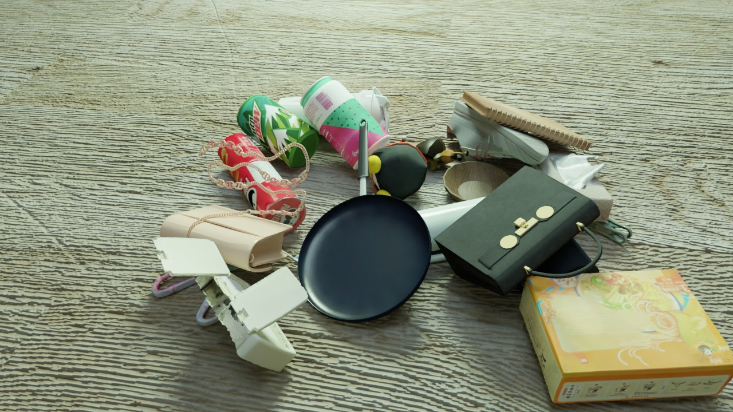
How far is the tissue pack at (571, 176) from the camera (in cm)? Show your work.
Edges: (548, 154), (611, 209)
Physical size: about 13.8 cm
Apparent size = sqrt((611 - 548)^2 + (209 - 154)^2) = 84 px
Focal length: about 530 px
Distance = focal length * physical size / apparent size = 530 * 13.8 / 84 = 87.1 cm
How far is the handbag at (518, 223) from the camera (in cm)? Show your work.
Edges: (469, 281), (579, 192)
Physical size: about 18.4 cm
Apparent size = sqrt((579 - 469)^2 + (281 - 192)^2) = 141 px
Distance = focal length * physical size / apparent size = 530 * 18.4 / 141 = 69.2 cm
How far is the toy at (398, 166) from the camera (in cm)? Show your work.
Edges: (402, 141), (402, 199)
Physical size: about 10.1 cm
Apparent size = 199 - 141 = 58 px
Distance = focal length * physical size / apparent size = 530 * 10.1 / 58 = 92.3 cm
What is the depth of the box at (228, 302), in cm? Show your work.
Edges: (163, 237), (280, 371)
Physical size: about 21.1 cm
Apparent size = sqrt((280 - 163)^2 + (371 - 237)^2) = 178 px
Distance = focal length * physical size / apparent size = 530 * 21.1 / 178 = 62.8 cm
